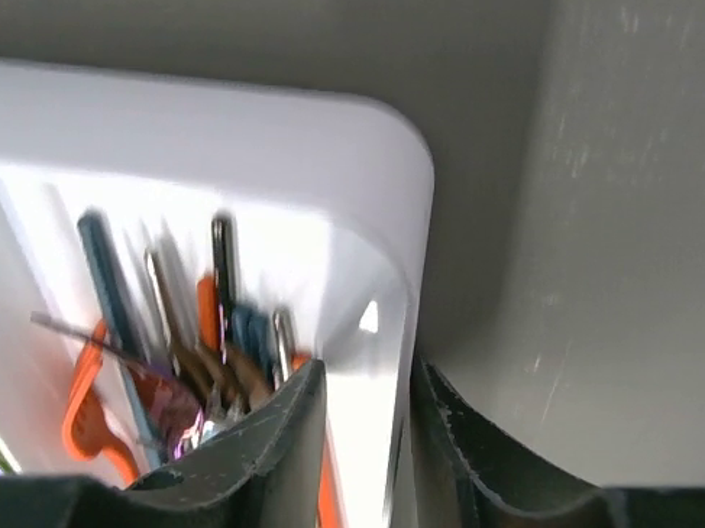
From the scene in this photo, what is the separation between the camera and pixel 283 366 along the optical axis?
0.15 metres

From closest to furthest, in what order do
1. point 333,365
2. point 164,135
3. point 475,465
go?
1. point 475,465
2. point 164,135
3. point 333,365

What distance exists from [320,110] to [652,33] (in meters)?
0.06

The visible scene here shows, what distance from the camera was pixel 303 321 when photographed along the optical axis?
0.477ft

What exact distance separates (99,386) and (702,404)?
0.17 m

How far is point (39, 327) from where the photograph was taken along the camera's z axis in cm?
16.1

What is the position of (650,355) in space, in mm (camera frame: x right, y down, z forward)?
(73, 22, 133)

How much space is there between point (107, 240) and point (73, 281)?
21 millimetres

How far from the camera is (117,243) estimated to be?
0.14 metres

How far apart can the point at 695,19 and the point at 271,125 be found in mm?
72

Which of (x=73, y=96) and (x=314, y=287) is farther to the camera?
(x=314, y=287)

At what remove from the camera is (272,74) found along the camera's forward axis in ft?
0.36

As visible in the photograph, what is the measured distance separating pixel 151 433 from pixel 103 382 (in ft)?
0.07

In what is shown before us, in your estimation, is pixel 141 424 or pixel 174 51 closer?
pixel 174 51

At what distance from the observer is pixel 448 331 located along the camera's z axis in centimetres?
14.1

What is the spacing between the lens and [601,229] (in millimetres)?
115

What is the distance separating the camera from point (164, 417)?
0.549ft

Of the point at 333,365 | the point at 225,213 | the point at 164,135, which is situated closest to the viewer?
the point at 164,135

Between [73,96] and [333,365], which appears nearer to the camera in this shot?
[73,96]

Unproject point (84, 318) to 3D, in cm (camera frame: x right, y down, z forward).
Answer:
(-7.5, 1.6, 16.1)

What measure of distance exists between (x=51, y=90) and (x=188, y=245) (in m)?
0.04

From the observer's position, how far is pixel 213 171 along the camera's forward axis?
93 mm

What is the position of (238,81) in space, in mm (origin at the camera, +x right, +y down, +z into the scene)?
(-22, -35, 112)
